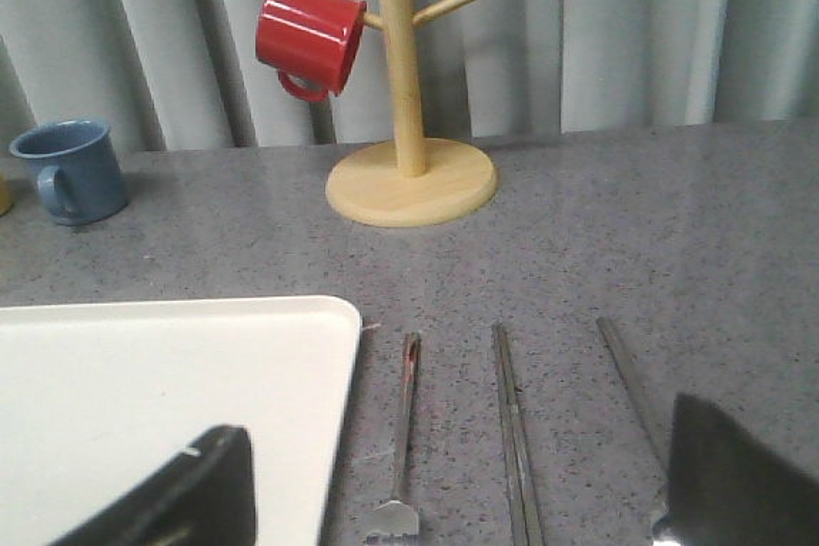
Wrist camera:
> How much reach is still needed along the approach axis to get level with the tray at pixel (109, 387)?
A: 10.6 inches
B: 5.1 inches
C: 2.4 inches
A: 10.6 inches
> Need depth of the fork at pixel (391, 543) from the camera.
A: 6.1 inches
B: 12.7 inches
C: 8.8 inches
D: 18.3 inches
B: 12.7 inches
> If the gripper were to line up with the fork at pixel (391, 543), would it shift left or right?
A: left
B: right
A: left
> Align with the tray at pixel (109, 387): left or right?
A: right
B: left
B: left
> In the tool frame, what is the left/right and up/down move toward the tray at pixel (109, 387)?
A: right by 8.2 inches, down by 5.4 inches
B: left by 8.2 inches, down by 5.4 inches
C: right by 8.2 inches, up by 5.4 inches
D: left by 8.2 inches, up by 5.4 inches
B: left by 8.2 inches, down by 5.4 inches
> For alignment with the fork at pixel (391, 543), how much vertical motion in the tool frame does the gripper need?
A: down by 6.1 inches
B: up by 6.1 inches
A: down by 6.1 inches
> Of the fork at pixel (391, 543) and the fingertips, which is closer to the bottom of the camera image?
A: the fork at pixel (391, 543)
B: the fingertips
A: the fork at pixel (391, 543)
